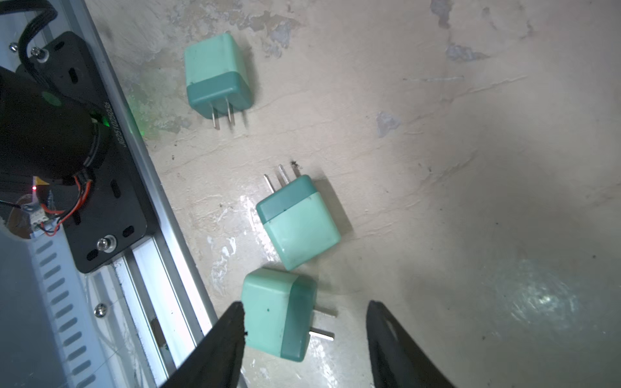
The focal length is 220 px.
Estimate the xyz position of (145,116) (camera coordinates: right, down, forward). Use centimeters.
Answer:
(-14.5, -6.3, 19.5)

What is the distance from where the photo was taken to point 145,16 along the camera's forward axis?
0.675ft

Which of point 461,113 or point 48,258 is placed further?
point 48,258

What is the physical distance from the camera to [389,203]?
0.509ft

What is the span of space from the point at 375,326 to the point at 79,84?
0.949 feet

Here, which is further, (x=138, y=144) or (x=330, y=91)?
(x=138, y=144)

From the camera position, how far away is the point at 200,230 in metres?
0.175

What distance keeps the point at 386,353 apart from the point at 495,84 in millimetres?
178

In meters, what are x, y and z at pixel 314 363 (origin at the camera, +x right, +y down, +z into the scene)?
(0.005, 0.111, 0.152)

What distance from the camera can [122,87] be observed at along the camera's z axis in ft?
0.661

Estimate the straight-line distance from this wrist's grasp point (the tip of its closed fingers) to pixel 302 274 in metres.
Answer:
0.064

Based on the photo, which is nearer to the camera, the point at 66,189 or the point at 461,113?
the point at 461,113

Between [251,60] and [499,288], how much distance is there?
0.239 metres

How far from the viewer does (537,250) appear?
13.9 cm

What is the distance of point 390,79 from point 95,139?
23.7 cm

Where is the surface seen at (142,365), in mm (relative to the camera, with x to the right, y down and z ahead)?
(-125, 123, 166)

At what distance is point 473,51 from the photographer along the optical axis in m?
0.157

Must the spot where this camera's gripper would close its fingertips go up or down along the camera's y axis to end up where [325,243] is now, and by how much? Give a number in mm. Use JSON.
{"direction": "up", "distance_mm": 21}

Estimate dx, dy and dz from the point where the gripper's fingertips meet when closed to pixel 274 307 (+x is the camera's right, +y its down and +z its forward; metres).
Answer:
(-0.021, 0.015, 0.039)

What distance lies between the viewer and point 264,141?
17.5 centimetres

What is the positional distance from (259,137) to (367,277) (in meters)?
0.128

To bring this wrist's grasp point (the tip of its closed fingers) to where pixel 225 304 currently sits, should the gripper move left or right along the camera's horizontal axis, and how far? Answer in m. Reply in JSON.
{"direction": "left", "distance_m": 0.063}

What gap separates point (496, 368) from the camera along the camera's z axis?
0.445ft

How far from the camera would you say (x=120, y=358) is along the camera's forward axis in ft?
0.547

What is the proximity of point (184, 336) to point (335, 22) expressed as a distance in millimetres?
258
